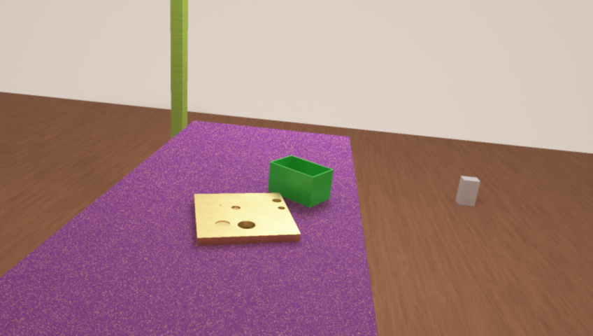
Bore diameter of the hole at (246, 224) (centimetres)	3.9
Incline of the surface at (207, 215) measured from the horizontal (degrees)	0
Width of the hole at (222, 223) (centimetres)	3.2
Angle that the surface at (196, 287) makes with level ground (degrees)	0
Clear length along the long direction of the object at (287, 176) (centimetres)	13.6
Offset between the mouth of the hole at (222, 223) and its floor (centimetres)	0.3
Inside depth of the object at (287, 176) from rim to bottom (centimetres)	7.9
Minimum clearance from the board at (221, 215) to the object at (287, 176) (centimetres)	2.0
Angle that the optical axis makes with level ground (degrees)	20
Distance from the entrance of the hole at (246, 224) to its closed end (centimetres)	1.5
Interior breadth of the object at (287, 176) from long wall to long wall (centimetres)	8.4
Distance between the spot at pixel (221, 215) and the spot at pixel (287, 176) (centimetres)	22.1
